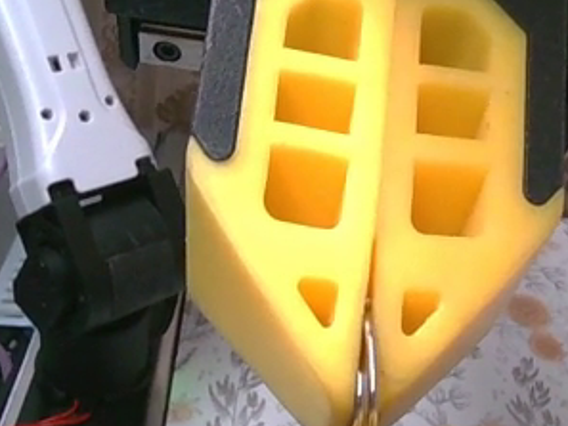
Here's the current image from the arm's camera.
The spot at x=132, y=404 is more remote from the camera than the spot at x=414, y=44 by 36.3 centimetres.
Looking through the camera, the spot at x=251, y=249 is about 9.4 centimetres away.
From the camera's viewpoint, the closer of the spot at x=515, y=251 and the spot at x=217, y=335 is the spot at x=515, y=251.
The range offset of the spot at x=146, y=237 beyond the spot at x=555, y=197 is 29.7 centimetres.
